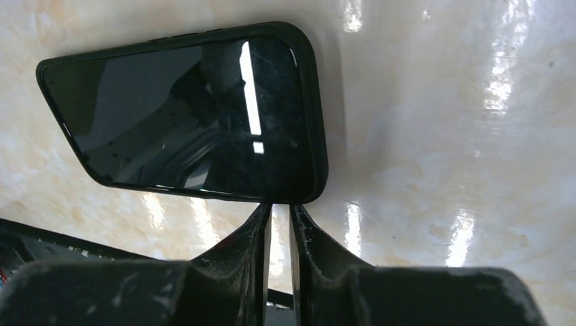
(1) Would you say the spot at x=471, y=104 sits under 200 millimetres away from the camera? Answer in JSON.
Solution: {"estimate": true}
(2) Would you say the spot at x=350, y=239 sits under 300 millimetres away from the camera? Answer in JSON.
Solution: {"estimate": true}
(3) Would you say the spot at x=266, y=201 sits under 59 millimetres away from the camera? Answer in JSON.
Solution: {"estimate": false}
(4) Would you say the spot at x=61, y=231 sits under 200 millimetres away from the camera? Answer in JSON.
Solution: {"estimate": false}
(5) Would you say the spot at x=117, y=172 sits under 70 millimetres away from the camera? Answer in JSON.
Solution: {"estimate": false}
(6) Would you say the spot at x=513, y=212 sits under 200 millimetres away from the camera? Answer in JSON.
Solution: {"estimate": true}
